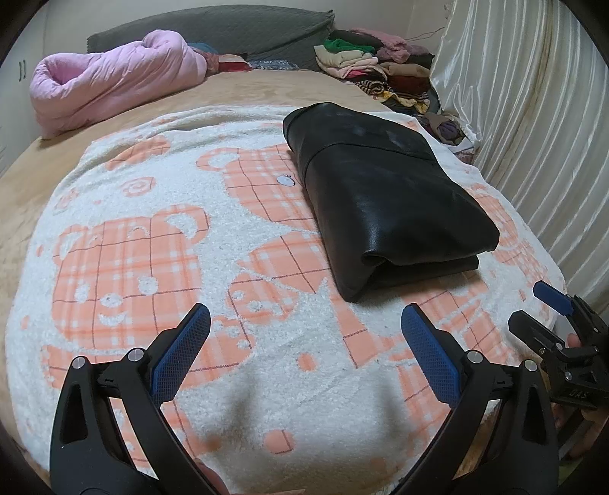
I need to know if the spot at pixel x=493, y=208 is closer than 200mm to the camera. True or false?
false

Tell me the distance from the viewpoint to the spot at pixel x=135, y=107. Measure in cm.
The spot at pixel x=135, y=107 sits about 63.3cm away.

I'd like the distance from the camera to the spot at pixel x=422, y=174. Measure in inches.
Roughly 9.5in.

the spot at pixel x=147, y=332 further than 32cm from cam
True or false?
false

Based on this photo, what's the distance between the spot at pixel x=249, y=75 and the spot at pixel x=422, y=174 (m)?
Somewhere around 1.346m.

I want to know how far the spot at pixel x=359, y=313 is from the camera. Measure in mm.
It's roughly 213mm from the lens.

